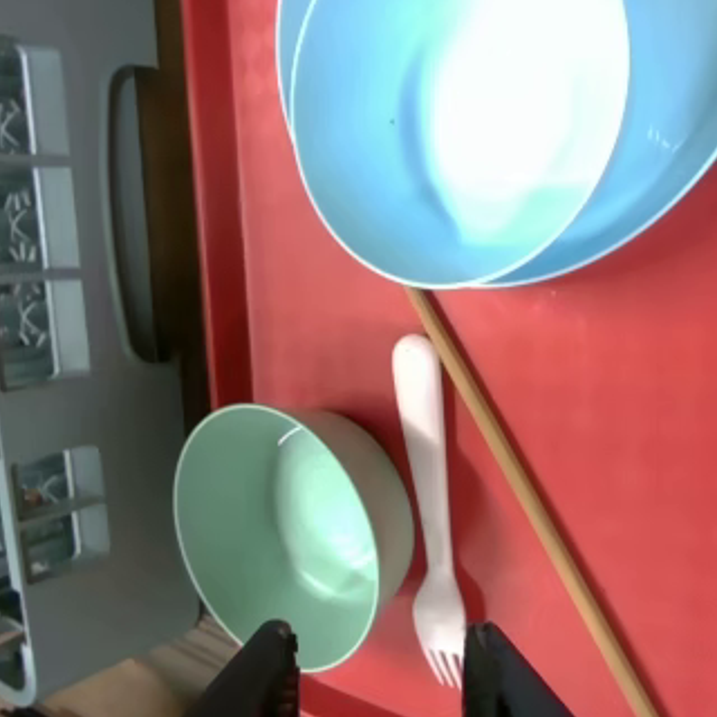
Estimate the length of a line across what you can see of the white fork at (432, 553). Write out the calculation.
Real size: about 15.9 cm
Opposite edges: (411, 334), (446, 684)
Size in the image = sqrt((446 - 411)^2 + (684 - 334)^2) = 352 px
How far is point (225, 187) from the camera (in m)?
0.35
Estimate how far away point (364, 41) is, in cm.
25.9
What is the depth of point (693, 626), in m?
0.26
